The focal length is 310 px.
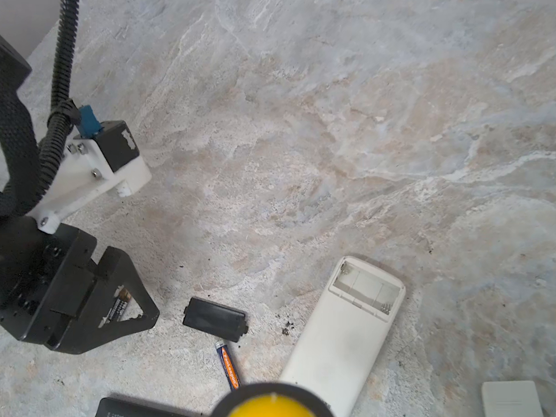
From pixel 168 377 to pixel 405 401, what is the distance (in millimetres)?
187

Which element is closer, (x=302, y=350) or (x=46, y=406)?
(x=302, y=350)

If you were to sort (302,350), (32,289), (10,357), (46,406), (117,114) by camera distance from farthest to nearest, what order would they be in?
(117,114) > (10,357) > (46,406) > (302,350) > (32,289)

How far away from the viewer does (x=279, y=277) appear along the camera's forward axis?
26.5 centimetres

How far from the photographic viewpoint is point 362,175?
0.297 meters

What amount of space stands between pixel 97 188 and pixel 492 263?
0.979ft

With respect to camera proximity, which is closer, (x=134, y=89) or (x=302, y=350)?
(x=302, y=350)

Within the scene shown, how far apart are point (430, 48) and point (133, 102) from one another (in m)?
0.339

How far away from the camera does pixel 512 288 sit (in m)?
0.235

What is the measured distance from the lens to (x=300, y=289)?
0.257 meters

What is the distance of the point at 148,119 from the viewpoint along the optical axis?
376mm

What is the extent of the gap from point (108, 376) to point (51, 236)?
138 mm

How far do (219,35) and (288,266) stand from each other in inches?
11.95

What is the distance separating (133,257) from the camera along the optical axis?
0.296m

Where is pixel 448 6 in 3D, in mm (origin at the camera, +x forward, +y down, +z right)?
(372, -197, 179)

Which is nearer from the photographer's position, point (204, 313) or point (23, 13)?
point (204, 313)

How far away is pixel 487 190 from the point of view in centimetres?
27.2

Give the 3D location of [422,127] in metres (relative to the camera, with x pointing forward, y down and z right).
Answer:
(0.309, -0.068, 0.134)

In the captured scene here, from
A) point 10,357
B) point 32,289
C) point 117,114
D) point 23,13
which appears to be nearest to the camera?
point 32,289

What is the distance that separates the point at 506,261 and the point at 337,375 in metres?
0.156

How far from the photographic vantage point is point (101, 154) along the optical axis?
0.698ft

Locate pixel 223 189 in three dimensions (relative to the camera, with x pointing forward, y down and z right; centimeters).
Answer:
(31.5, -1.6, -5.7)

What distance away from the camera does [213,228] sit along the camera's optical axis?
0.974 ft
